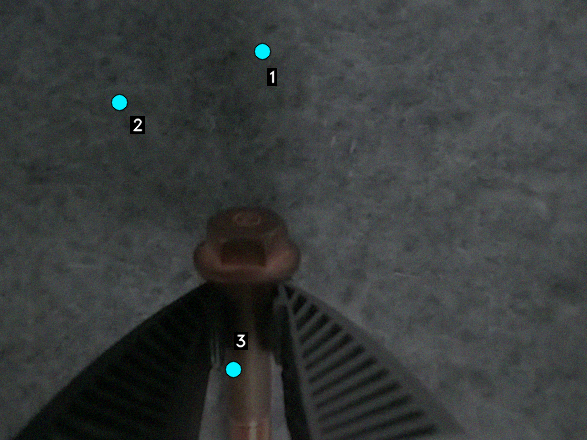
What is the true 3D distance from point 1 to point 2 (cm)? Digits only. 3.8
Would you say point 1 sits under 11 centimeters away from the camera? No.
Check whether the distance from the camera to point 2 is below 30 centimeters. Yes.
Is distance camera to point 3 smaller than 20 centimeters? Yes.
